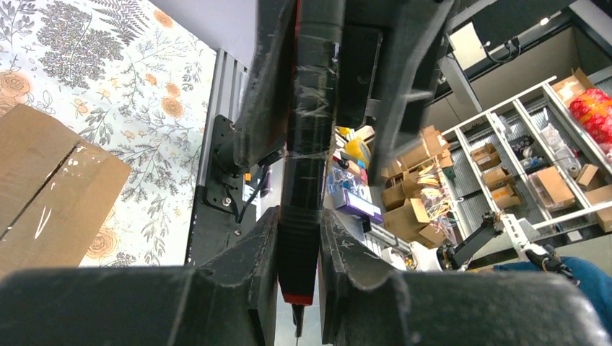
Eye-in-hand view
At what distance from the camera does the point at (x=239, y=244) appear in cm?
9.5 centimetres.
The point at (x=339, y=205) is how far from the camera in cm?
80.4 centimetres.
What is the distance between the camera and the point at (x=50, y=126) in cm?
24.7 centimetres.
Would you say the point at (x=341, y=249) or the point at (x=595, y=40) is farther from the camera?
The point at (x=595, y=40).
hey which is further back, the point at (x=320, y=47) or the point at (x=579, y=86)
The point at (x=579, y=86).
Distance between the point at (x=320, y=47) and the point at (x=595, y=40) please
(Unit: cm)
511.6 centimetres.
